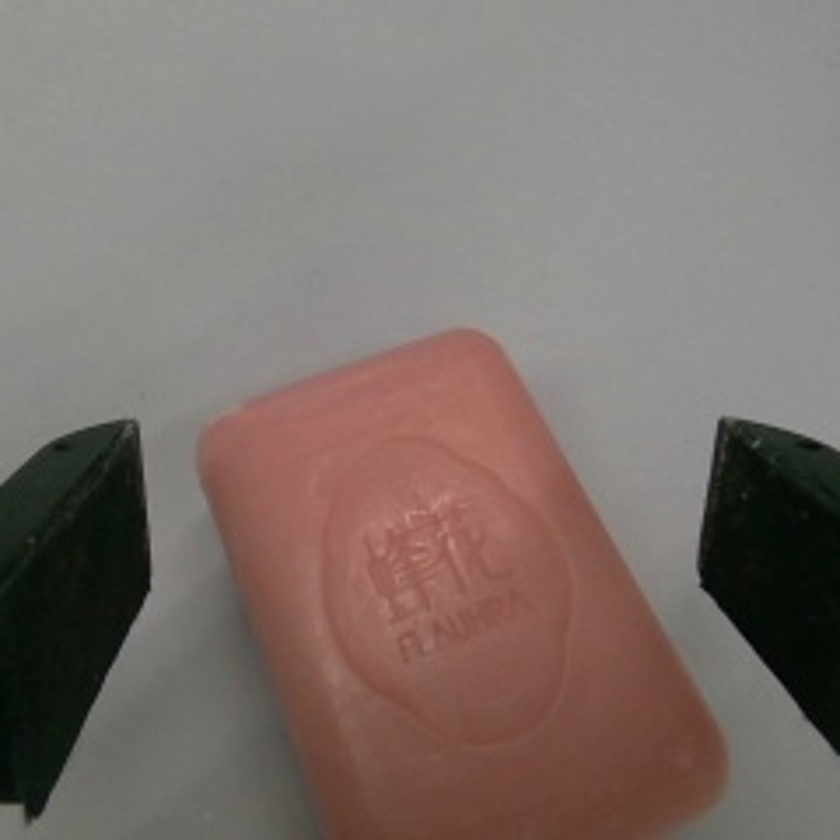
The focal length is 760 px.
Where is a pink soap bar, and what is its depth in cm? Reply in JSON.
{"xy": [498, 715], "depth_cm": 9.8}
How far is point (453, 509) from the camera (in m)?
0.11
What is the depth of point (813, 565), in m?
0.08
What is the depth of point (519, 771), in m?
0.10
